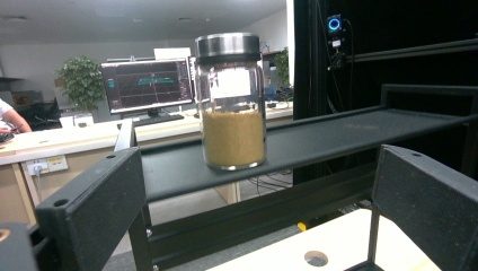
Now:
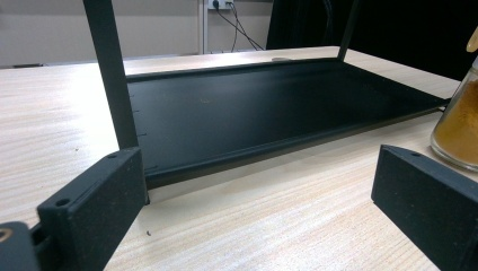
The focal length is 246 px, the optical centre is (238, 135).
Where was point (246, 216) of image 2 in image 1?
out of view
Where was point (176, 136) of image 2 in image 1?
out of view
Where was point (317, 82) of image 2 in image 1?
out of view
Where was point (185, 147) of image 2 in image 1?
out of view
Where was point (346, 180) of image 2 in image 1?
out of view
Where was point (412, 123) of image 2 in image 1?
out of view
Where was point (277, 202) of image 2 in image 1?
out of view
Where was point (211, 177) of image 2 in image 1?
out of view
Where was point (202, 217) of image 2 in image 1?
out of view
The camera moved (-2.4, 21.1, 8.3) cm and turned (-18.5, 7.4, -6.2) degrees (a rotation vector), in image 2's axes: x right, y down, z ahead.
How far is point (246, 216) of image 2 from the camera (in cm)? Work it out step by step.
In image 1: out of view, so can't triangulate
Depth ≈ 18.2 cm
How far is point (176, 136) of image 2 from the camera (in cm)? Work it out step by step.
In image 1: out of view, so can't triangulate
Depth ≈ 25.6 cm
